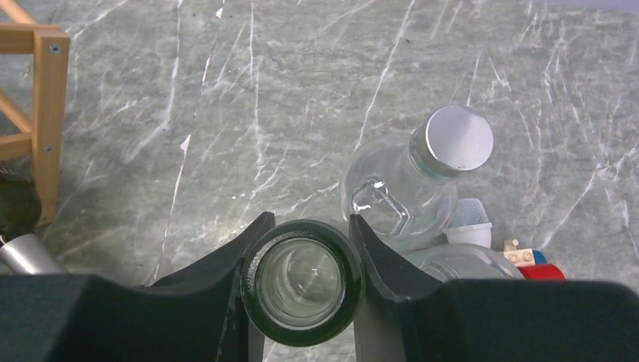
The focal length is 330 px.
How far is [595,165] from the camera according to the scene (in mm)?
408

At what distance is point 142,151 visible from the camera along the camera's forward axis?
1.294ft

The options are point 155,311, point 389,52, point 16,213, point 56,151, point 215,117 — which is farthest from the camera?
point 389,52

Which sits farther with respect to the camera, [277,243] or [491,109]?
[491,109]

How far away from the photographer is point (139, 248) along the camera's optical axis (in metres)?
0.366

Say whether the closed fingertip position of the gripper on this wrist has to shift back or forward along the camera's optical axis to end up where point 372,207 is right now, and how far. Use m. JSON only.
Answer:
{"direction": "forward", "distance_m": 0.084}

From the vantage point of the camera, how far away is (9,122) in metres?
0.396

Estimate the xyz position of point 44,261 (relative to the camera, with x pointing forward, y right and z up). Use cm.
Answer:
(27.8, -24.1, -7.0)

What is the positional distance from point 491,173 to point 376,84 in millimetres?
183

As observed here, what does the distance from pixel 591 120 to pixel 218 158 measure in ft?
1.582

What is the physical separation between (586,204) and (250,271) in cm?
45.6

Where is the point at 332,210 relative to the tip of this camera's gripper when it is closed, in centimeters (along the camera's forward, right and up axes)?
(23.4, 1.4, -1.8)

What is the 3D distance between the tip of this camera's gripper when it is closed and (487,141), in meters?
0.088

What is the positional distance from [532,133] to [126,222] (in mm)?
507

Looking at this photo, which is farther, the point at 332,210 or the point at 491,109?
the point at 491,109

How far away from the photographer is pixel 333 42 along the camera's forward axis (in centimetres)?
44.1

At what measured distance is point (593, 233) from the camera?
38.6cm

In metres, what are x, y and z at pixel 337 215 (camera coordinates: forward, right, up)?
(0.382, 0.014, -0.042)

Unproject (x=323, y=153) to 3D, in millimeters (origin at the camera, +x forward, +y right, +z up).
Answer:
(401, -2, 32)

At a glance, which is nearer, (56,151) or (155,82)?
(56,151)

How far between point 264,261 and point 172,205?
1.083 ft

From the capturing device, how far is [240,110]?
1.351 feet

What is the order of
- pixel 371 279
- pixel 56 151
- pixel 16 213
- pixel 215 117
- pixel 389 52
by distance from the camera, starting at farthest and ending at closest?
pixel 389 52
pixel 215 117
pixel 56 151
pixel 16 213
pixel 371 279

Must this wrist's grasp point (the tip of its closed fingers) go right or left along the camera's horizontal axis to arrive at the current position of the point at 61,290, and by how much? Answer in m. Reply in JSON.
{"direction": "left", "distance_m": 0.022}

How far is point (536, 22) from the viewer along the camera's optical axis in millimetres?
460

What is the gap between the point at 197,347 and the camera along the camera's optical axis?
0.062 m

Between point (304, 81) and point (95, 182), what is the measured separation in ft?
0.920
